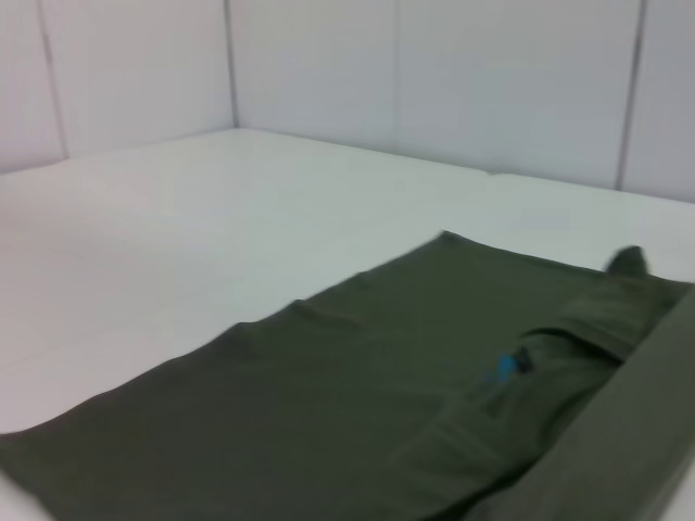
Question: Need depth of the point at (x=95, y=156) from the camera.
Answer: About 113.8 cm

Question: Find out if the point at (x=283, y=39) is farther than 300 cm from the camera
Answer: No

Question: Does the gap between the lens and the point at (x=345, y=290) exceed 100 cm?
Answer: No

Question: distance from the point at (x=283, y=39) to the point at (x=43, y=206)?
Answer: About 59.2 cm

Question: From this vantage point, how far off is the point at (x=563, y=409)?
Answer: About 43.8 cm

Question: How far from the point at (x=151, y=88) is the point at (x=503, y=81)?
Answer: About 62.3 cm

